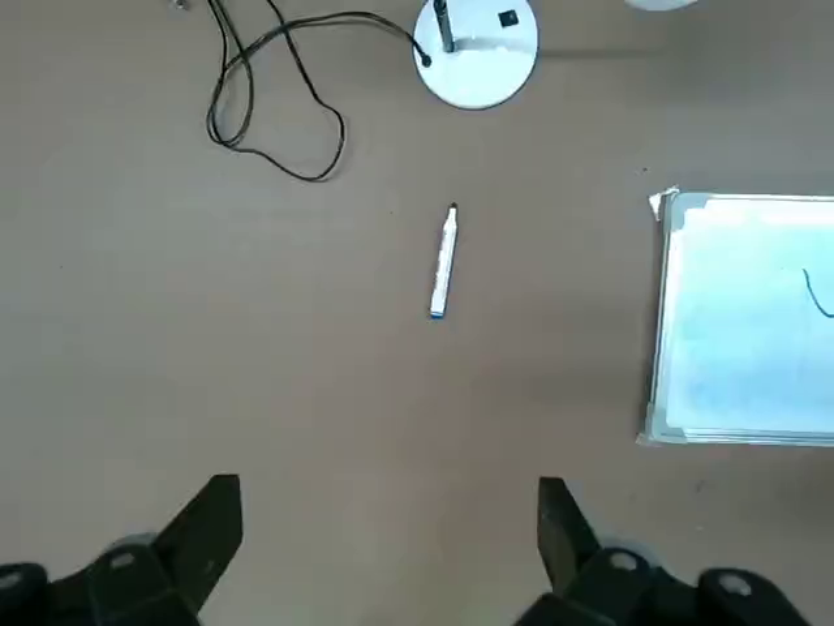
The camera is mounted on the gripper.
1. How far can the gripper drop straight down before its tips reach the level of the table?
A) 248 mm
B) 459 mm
B
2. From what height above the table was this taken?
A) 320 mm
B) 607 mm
B
